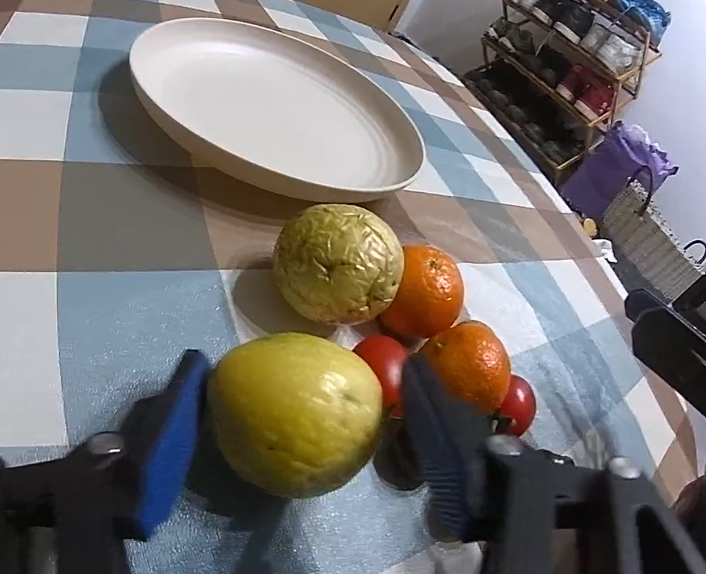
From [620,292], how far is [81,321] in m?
0.472

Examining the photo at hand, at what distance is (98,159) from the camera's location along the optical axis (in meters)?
0.170

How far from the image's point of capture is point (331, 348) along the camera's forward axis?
0.380 feet

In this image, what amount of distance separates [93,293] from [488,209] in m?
0.296

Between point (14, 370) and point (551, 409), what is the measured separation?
0.838 feet

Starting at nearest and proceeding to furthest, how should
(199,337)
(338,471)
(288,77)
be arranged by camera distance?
(338,471) → (199,337) → (288,77)

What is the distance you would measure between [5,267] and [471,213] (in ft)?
0.974

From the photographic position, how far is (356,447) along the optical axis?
103 millimetres

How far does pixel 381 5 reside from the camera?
94.04 inches

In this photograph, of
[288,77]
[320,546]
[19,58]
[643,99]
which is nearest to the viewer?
[320,546]

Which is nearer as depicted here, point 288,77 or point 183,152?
point 183,152

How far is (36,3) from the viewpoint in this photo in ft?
0.733

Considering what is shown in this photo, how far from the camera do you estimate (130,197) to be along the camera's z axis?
16.8cm

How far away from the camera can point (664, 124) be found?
4.478 feet

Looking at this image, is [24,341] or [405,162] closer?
[24,341]

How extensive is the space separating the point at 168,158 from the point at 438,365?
6.28 inches

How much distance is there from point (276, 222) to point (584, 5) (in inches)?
73.34

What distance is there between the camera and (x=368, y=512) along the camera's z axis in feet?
0.454

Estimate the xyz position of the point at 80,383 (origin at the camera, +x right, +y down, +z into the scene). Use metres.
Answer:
(-0.085, 0.033, 0.114)

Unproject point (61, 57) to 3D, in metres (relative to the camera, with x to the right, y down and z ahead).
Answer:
(-0.185, -0.146, 0.200)

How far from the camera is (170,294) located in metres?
0.151

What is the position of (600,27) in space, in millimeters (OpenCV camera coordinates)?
(1037, -993, 1285)

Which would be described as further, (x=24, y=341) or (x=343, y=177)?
(x=343, y=177)
